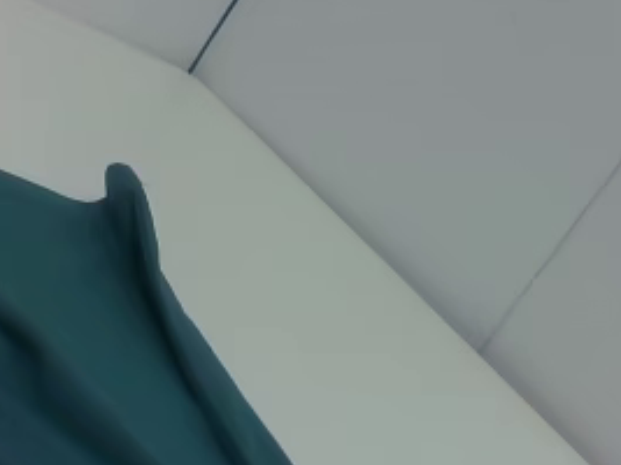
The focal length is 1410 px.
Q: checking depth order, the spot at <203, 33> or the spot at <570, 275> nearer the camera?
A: The spot at <570, 275>.
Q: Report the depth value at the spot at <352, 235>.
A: 109.0 centimetres.
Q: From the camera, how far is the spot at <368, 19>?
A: 115.6 centimetres.
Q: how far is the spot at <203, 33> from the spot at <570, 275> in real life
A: 42.9 centimetres.
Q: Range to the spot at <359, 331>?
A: 87.9 centimetres.
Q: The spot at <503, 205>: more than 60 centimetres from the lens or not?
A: Yep.
